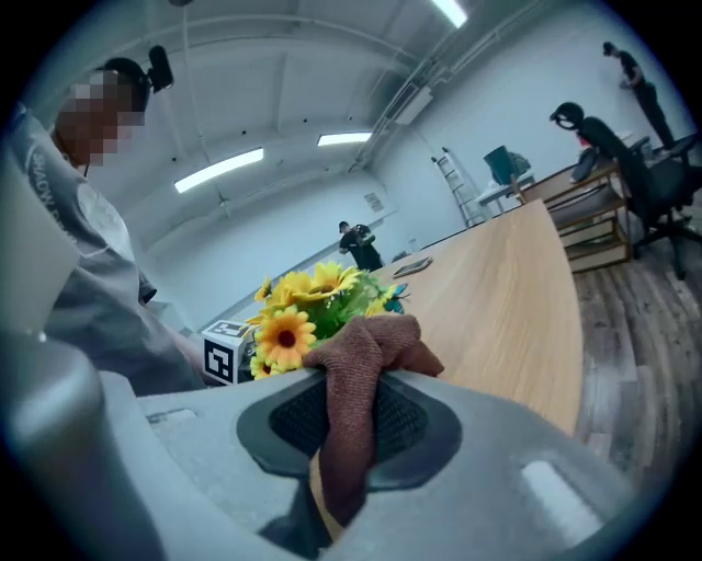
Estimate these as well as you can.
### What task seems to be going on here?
The gripper seems to be handling a brown fabric-like item near the table.

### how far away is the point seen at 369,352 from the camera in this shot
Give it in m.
0.09 meters

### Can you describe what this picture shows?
A fisheye view from a grey gripper shows a brown fabric-like item in front of yellow flowers by a wooden table, with a person close by on the left and two others further back in a white-walled room.

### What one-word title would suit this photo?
Workshop

